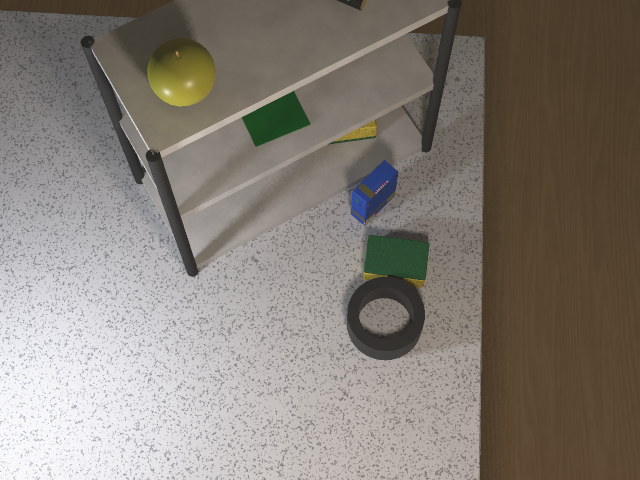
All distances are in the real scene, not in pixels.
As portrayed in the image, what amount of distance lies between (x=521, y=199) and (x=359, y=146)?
94.3 cm

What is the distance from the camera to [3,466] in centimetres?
145.6

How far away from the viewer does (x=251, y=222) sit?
1.569m

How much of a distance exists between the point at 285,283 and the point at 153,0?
4.406ft

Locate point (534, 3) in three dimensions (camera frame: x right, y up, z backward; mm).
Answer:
(530, 585, -2656)

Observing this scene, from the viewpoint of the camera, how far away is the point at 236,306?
1538mm

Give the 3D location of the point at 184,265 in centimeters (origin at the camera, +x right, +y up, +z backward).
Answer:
(-19.2, -3.6, -152.1)

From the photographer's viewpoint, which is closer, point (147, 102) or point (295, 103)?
point (147, 102)

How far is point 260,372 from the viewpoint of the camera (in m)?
1.502

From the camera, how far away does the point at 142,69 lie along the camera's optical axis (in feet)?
4.062

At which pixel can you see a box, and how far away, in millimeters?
[374, 192], 1507 millimeters

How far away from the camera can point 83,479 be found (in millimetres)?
1449

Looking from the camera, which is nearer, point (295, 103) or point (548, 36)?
point (295, 103)

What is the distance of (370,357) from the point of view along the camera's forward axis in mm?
1509

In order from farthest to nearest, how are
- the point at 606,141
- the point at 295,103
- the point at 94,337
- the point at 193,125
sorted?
the point at 606,141
the point at 94,337
the point at 295,103
the point at 193,125

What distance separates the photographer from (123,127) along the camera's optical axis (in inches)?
55.85

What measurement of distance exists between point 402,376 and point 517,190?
1074 millimetres

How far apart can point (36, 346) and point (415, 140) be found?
0.629m
